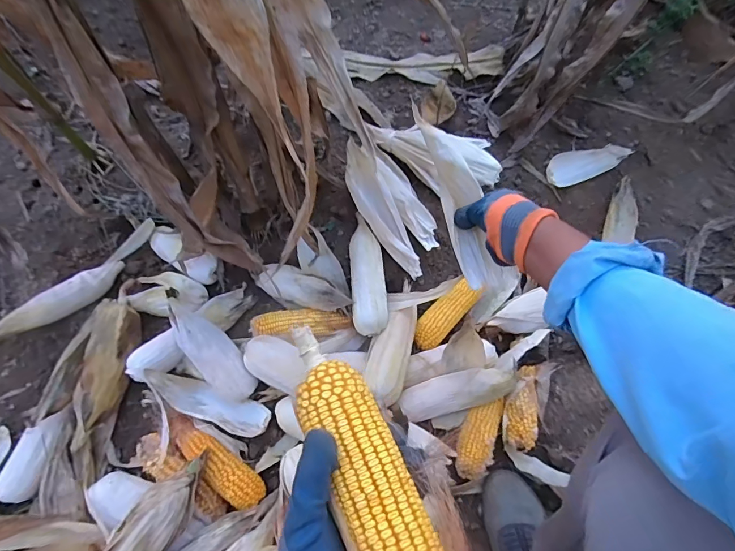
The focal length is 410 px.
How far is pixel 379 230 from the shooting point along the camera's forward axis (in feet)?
2.43

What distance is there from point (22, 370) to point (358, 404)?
2.359 ft

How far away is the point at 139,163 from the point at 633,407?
1.700 feet

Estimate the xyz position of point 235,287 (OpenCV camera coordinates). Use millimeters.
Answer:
(-242, 22, 747)

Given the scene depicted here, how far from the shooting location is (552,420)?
2.237 feet

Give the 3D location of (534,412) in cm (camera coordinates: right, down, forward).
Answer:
(26.8, 22.0, 65.3)

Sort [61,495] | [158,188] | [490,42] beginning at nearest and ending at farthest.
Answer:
[158,188] → [61,495] → [490,42]

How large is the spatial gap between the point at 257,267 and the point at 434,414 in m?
0.36

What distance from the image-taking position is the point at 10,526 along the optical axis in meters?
0.34

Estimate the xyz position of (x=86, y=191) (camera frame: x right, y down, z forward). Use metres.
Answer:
(-0.551, -0.165, 0.802)

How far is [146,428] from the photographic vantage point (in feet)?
2.16

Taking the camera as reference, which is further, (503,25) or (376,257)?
(503,25)

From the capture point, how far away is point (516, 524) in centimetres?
57.6

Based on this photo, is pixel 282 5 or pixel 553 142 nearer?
pixel 282 5

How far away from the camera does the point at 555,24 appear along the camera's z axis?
0.66 metres

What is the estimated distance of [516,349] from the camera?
2.284 feet

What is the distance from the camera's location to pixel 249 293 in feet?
2.43

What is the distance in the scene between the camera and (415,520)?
273 millimetres

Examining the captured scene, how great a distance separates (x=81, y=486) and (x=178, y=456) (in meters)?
0.14

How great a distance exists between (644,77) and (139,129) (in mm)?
985

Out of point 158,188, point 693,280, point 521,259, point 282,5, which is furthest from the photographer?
point 693,280

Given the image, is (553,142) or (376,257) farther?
(553,142)

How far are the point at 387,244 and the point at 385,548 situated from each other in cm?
53.8
